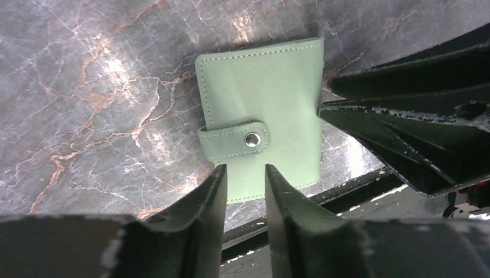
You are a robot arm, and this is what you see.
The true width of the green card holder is 7.5cm.
